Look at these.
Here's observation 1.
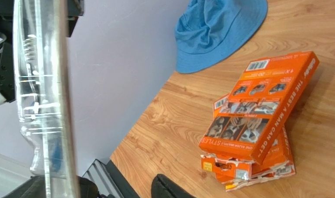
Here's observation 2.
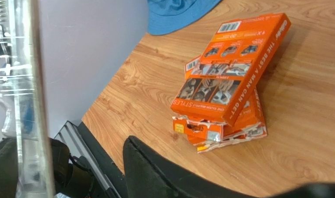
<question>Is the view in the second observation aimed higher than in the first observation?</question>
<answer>No.</answer>
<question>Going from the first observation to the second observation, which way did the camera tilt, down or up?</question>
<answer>Down.</answer>
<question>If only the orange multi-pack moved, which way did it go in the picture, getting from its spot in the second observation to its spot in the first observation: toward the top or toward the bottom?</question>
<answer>Toward the bottom.</answer>
